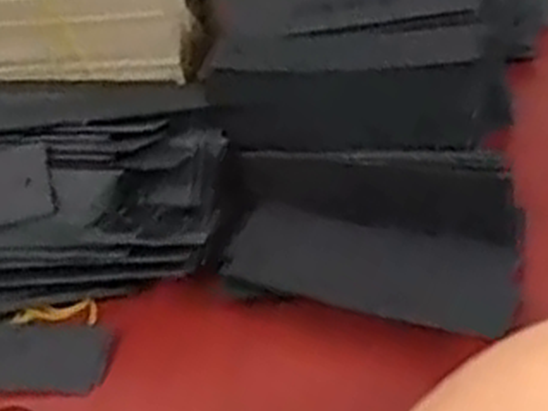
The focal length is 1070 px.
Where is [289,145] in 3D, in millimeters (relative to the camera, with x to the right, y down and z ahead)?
(8, -28, 512)

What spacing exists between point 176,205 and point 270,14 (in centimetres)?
11.4

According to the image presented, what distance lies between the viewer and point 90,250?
1.569 ft

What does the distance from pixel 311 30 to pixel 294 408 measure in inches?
8.02

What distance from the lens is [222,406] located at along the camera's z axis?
43.1cm

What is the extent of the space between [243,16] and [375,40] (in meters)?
0.071

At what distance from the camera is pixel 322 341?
43.0cm

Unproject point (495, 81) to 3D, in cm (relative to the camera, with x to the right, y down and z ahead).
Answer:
(10.7, -6.0, 51.0)

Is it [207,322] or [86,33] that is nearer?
[207,322]

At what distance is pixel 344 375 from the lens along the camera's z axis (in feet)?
1.371

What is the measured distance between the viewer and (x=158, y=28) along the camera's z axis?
22.19 inches

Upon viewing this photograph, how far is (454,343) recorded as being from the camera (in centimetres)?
41.1

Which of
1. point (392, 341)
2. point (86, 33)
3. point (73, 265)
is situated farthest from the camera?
point (86, 33)

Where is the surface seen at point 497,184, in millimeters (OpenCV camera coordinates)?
(98, -9, 462)

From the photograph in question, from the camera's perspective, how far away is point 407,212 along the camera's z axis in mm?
484

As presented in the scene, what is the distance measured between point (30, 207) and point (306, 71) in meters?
0.140

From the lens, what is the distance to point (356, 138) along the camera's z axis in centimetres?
50.7

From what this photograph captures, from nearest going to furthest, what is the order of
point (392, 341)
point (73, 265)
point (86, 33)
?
point (392, 341) < point (73, 265) < point (86, 33)

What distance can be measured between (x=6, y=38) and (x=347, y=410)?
29.1 centimetres

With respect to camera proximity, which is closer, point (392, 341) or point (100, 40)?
point (392, 341)

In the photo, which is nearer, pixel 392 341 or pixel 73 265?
pixel 392 341

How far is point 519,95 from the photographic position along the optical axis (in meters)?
0.578

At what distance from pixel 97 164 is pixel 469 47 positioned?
0.584 feet
